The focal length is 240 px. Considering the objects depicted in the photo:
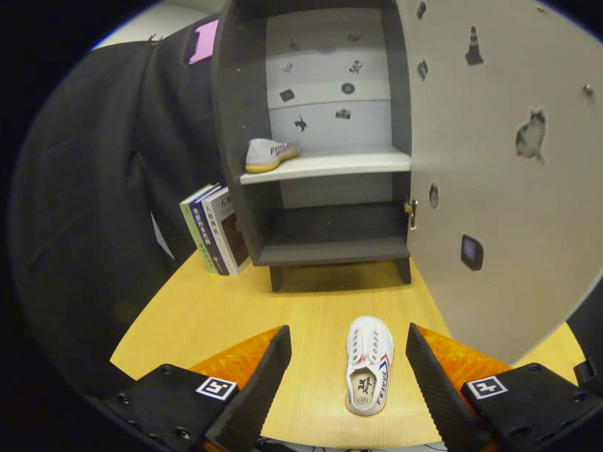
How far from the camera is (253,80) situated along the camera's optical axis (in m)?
0.471

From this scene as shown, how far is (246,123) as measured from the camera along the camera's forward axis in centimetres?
46.5

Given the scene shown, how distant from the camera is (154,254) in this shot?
0.940m

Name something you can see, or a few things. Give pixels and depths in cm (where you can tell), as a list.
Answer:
- small white shoe (368, 364)
- dark grey shoe cabinet (318, 127): 61.3 cm
- wooden table (224, 316): 53.3 cm

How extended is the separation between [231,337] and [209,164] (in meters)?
0.613

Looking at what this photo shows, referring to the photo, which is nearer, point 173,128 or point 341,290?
point 341,290

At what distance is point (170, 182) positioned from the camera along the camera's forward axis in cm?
80.5

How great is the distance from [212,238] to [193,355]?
367 millimetres

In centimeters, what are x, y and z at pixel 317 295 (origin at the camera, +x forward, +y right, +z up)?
(54.3, 3.2, -19.1)

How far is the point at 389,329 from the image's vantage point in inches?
15.51

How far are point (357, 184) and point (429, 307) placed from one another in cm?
44.1

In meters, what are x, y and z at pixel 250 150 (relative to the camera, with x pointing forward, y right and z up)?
(0.436, -0.105, 0.168)

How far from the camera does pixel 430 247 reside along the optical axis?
361mm

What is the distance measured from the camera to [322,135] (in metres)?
0.622

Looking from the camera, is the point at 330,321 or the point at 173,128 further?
the point at 173,128

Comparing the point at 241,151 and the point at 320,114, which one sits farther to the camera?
the point at 320,114

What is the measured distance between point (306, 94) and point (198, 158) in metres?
0.434

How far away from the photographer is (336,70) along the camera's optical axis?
51.7 cm
